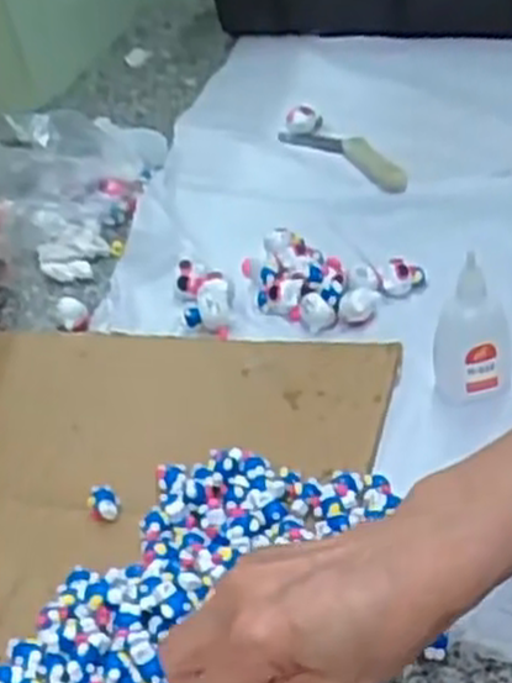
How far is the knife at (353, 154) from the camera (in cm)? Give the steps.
Edges: (281, 131), (405, 191)
Real span across the view: about 11.5 cm
Apparent span = sqrt((405 - 281)^2 + (191 - 131)^2) = 138 px
Focal length: about 970 px
Depth = focal length * real span / apparent span = 970 * 11.5 / 138 = 80.8 cm
